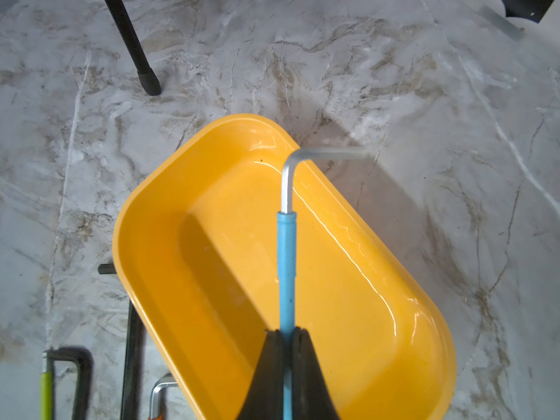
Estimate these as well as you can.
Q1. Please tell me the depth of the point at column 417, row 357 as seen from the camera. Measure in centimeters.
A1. It's 17.1 centimeters away.

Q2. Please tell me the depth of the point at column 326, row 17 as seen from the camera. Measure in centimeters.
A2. It's 26.5 centimeters away.

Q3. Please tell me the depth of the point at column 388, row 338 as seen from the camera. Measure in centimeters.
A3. It's 19.9 centimeters away.

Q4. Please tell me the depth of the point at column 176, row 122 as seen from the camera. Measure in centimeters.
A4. It's 27.4 centimeters away.

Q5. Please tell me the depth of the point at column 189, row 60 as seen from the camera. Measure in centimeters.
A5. It's 28.5 centimeters away.

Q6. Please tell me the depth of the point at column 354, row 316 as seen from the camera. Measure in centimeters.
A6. It's 20.7 centimeters away.

